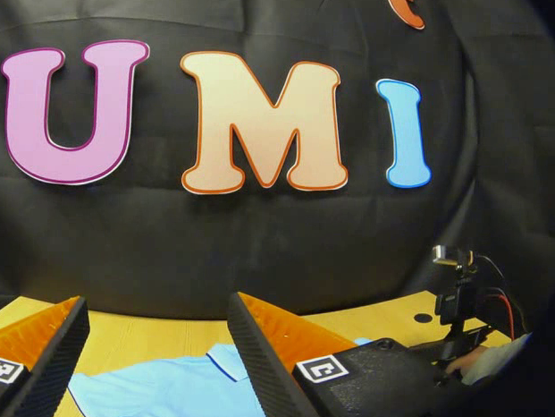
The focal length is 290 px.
Q: Who is nearer to the camera, the spot at x=35, y=67 or the spot at x=394, y=119?
A: The spot at x=35, y=67.
Q: The spot at x=335, y=199 — depth in m? No need to be exact.
A: 0.58 meters.
Q: What's the range from the camera to the spot at x=5, y=324 in m? No need to be exact.
A: 0.32 meters.
Q: The spot at x=248, y=336 or the spot at x=185, y=110: which one is farther away from the camera?
A: The spot at x=185, y=110.
